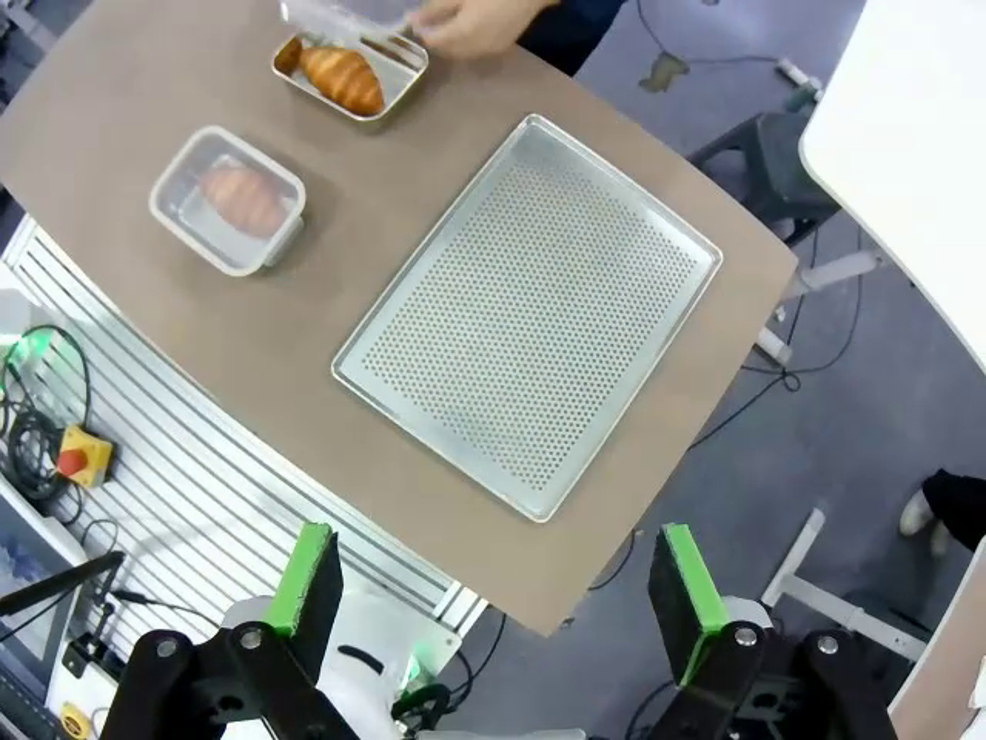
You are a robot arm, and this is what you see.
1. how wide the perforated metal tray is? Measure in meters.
0.308
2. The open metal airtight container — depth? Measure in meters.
0.643
